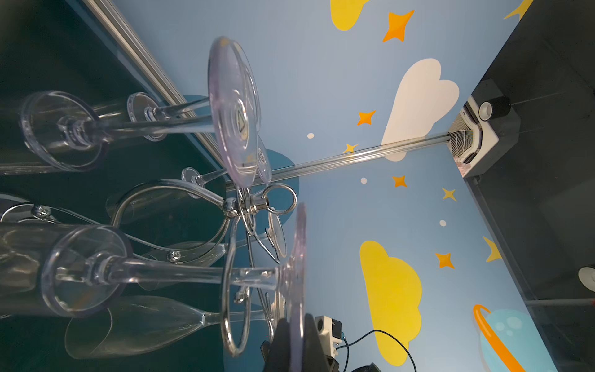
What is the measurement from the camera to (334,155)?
2.853ft

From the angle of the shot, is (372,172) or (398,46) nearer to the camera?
(398,46)

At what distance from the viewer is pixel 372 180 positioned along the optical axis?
837mm

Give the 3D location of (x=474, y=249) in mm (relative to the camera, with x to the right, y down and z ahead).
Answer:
(603, 126, 688)

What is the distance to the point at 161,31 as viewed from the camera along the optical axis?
43.6 centimetres

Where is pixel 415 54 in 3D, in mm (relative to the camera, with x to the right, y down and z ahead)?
(316, -367, 535)

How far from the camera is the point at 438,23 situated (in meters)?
0.478

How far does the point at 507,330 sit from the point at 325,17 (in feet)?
2.997

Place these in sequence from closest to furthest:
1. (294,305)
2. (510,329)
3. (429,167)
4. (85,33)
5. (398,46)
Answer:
(294,305)
(85,33)
(398,46)
(510,329)
(429,167)

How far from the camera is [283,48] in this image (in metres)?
0.491

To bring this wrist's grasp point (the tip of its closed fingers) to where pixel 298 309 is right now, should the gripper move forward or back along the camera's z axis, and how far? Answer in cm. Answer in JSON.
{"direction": "back", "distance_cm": 2.0}

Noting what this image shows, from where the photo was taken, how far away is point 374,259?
736mm

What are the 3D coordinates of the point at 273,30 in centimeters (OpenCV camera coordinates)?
(-4.3, -36.2, 45.5)

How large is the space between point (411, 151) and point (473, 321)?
577mm

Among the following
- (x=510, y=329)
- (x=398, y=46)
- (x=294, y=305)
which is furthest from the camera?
(x=510, y=329)

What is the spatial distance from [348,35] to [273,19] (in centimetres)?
17.4

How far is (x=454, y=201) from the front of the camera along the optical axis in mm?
750

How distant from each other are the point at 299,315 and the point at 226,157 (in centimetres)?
7.5

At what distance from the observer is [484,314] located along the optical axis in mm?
624

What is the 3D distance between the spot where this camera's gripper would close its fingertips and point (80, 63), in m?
0.577

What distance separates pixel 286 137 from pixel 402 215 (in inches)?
19.74

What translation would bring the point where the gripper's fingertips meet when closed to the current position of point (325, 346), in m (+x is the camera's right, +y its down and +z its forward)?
(0.060, 0.177, 0.275)

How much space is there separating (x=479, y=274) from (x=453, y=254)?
8.5cm

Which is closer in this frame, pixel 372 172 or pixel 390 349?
pixel 390 349

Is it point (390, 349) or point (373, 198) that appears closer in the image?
point (390, 349)

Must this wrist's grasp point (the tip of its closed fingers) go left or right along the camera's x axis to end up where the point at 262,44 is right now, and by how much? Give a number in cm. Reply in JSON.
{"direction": "left", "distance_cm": 6.8}

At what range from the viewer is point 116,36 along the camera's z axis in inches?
15.68
